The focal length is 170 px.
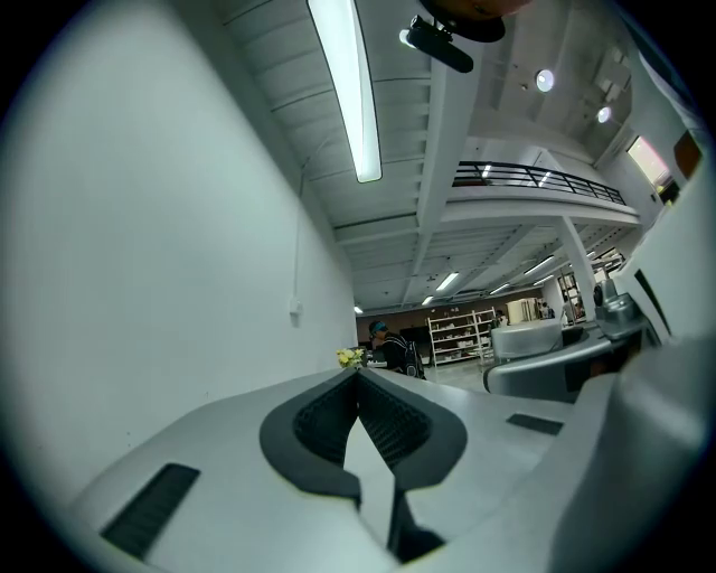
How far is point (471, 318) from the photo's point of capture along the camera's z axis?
4.260 meters

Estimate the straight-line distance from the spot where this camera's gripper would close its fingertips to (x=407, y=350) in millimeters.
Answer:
1972

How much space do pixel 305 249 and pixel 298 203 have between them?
350 mm

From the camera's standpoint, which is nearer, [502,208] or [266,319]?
[266,319]

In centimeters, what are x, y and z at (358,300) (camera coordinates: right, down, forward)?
(3.7, 36.6, 442.5)

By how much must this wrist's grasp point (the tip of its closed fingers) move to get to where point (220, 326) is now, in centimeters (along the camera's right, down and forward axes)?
(-45.2, 7.6, 34.8)

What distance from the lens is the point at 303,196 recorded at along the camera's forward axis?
1.249m

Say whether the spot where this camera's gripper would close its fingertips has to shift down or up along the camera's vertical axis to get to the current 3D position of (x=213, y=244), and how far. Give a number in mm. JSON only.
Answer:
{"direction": "up", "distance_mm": 194}

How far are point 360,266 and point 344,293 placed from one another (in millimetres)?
1302

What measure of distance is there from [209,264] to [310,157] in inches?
49.12

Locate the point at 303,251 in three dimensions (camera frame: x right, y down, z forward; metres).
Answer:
(-0.383, -0.255, 1.172)

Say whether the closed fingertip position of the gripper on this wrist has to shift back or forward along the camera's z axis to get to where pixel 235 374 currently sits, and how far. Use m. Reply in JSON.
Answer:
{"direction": "forward", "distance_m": 0.361}

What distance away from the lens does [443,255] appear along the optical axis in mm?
3119

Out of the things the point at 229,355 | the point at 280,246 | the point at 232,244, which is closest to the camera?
the point at 229,355

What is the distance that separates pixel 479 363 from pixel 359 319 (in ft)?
12.258

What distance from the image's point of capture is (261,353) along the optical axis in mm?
621

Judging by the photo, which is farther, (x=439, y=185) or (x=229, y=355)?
(x=439, y=185)

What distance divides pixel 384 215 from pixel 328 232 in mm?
737

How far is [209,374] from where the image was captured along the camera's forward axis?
14.80 inches

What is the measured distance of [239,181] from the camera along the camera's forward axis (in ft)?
1.873

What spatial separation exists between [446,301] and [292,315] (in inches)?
179.66

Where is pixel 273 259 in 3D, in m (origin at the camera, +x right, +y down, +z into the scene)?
(-0.423, -0.140, 0.801)

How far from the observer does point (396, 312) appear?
4.710 meters

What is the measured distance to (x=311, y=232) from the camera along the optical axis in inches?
52.96

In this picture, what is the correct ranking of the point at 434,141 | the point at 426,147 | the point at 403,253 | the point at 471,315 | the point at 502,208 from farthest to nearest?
the point at 471,315 → the point at 403,253 → the point at 502,208 → the point at 426,147 → the point at 434,141

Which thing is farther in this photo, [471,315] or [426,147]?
[471,315]

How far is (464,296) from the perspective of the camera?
171.90 inches
